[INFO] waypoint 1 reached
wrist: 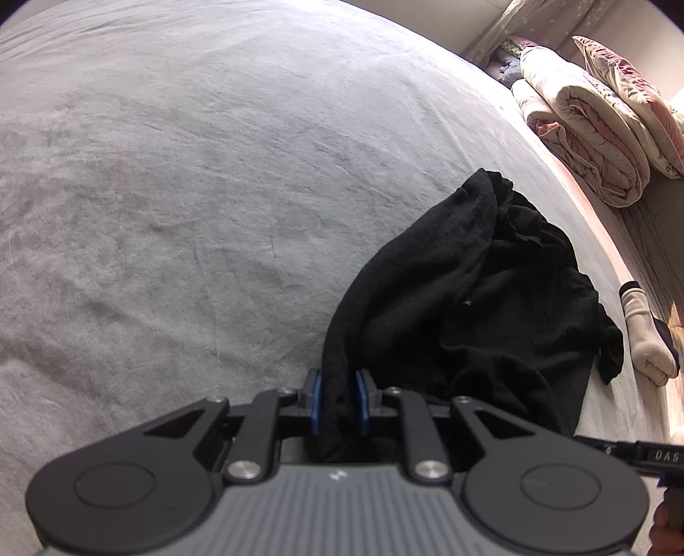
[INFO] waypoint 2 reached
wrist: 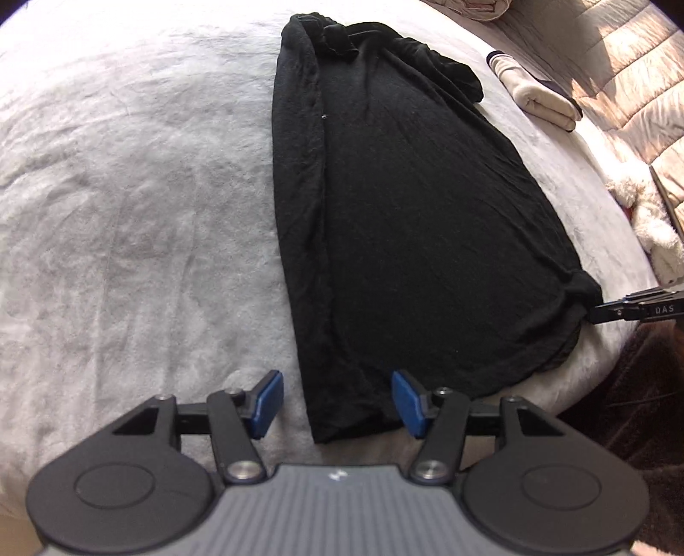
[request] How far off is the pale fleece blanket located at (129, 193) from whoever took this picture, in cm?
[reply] approx. 17.7 cm
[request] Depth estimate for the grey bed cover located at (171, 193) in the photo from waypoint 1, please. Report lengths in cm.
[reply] approx. 17.7 cm
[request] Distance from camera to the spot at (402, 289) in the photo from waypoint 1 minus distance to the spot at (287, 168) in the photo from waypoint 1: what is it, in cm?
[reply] approx. -3.7 cm
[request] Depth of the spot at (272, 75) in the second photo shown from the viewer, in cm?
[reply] approx. 26.5 cm
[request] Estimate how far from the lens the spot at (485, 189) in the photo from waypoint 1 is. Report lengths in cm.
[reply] approx. 26.6 cm
